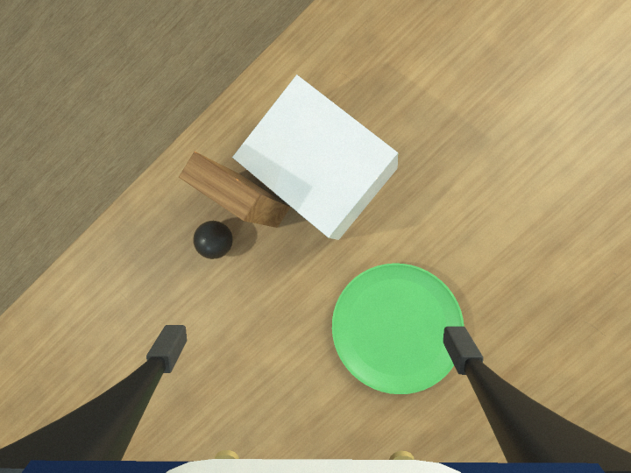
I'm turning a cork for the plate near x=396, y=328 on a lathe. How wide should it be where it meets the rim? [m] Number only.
0.133

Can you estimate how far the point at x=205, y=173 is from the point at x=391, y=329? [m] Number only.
0.250

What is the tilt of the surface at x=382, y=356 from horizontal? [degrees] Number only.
0

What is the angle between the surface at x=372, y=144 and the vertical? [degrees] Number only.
90

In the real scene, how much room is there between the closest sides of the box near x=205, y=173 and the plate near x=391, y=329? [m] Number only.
0.101

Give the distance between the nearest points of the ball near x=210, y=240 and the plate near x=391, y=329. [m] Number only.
0.131

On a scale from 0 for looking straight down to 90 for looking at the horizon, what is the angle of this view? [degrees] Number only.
10

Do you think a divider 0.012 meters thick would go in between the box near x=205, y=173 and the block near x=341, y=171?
no

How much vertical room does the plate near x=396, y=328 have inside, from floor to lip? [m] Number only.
0.008

